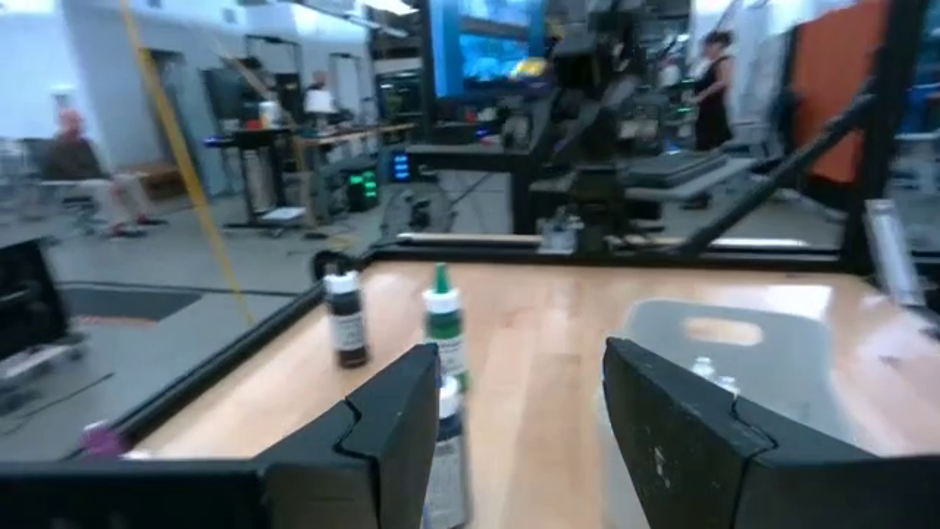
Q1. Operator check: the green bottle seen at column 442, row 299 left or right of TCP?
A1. I'm going with left.

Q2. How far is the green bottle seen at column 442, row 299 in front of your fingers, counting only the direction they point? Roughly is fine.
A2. I'd say 28 centimetres.

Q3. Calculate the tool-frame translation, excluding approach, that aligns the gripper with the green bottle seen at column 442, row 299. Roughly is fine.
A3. The gripper should go 4 centimetres left and 11 centimetres down.

